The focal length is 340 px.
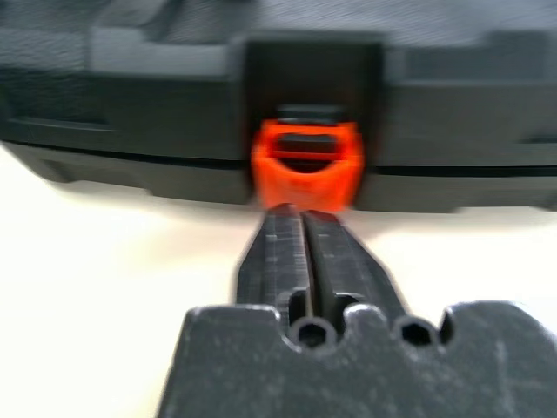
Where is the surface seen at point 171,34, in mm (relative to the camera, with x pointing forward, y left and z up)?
(85, 25, 42)

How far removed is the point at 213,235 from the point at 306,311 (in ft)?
0.220

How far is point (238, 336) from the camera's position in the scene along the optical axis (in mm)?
52

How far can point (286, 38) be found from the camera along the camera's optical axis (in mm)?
80

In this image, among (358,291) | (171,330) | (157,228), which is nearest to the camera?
(358,291)

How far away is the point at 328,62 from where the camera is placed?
0.082 m

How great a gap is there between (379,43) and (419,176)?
0.123 feet

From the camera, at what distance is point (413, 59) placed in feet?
0.251

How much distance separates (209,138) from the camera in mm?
94

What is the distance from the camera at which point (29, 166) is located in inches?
4.95

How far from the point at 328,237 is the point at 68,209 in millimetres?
111

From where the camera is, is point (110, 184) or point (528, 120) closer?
point (528, 120)

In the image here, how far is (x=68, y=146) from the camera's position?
0.346ft

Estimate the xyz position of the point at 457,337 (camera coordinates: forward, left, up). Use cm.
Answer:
(5.1, -2.7, -1.9)

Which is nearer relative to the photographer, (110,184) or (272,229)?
(272,229)

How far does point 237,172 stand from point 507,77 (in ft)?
0.232

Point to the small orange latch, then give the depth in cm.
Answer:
(307, 165), 9.5 cm

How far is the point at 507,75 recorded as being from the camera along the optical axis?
2.96 inches
